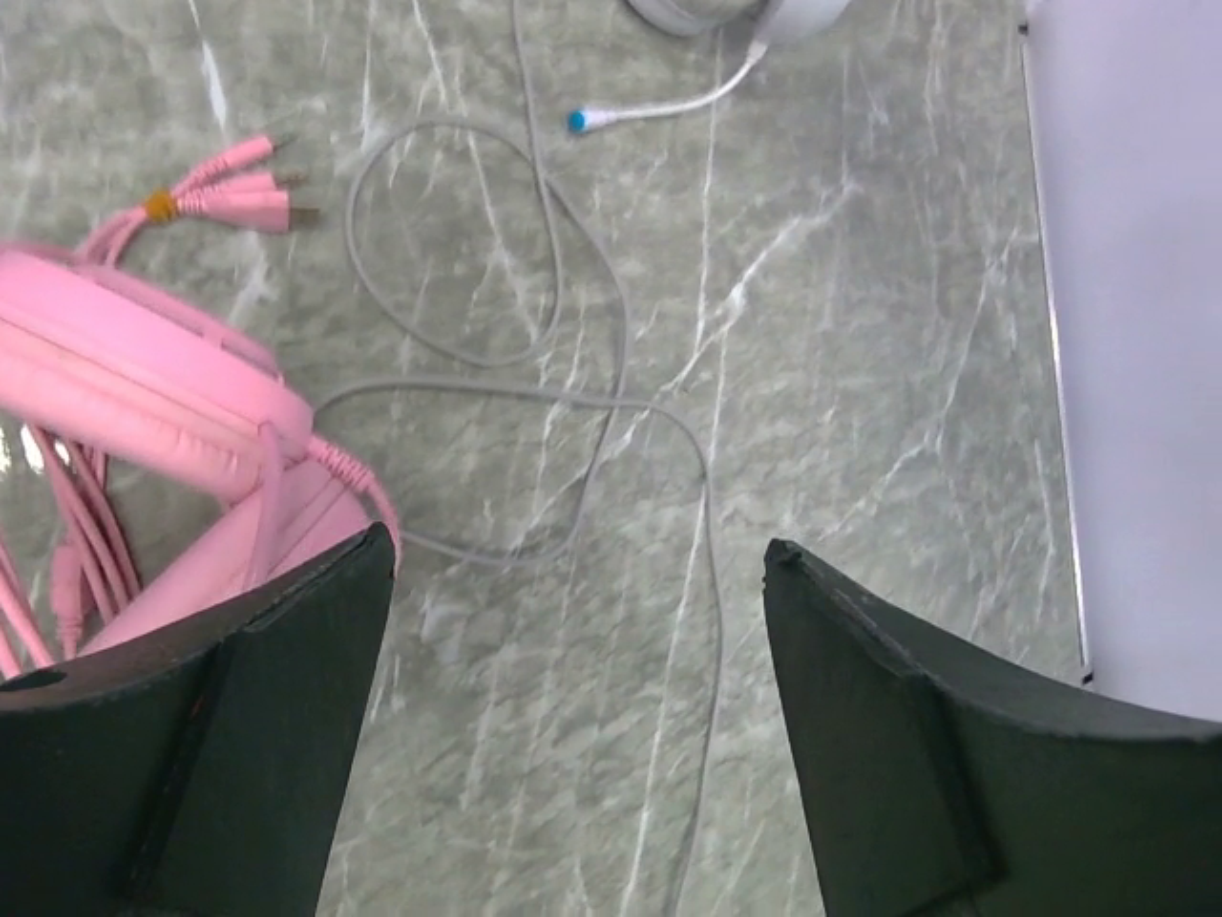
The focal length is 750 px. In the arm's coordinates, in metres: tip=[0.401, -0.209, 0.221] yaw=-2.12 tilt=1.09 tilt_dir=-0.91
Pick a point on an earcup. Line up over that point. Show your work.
Earcup: pixel (319, 514)
Where the gripper would land: (328, 541)
Gap right in the picture: about -0.025 m
Gap up in the picture: about 0.008 m
Picture right, in the arm's axes = (cos(yaw), sin(yaw)) = (cos(-2.12), sin(-2.12)) = (-0.522, -0.853)
Picture up, in the arm's axes = (-sin(yaw), cos(yaw)) = (0.853, -0.522)
Move = gap right * picture right + gap up * picture up = -0.025 * (-0.522, -0.853) + 0.008 * (0.853, -0.522) = (0.020, 0.017) m
Target = tip + move = (0.401, -0.209) + (0.020, 0.017) = (0.421, -0.192) m
Distance to move = sqrt(0.020^2 + 0.017^2) = 0.026 m
Lined up before moving (within 0.02 m)? 0.026 >= 0.02, so no
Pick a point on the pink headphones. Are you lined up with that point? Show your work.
Pink headphones: pixel (117, 371)
Where the gripper would land: (328, 541)
Gap right in the picture: about -0.080 m
Gap up in the picture: about 0.043 m
Picture right, in the arm's axes = (cos(yaw), sin(yaw)) = (cos(-2.12), sin(-2.12)) = (-0.522, -0.853)
Picture up, in the arm's axes = (-sin(yaw), cos(yaw)) = (0.853, -0.522)
Move = gap right * picture right + gap up * picture up = -0.080 * (-0.522, -0.853) + 0.043 * (0.853, -0.522) = (0.078, 0.046) m
Target = tip + move = (0.401, -0.209) + (0.078, 0.046) = (0.479, -0.163) m
Distance to move = sqrt(0.078^2 + 0.046^2) = 0.091 m
Lined up (within 0.02 m)? 0.091 >= 0.02, so no
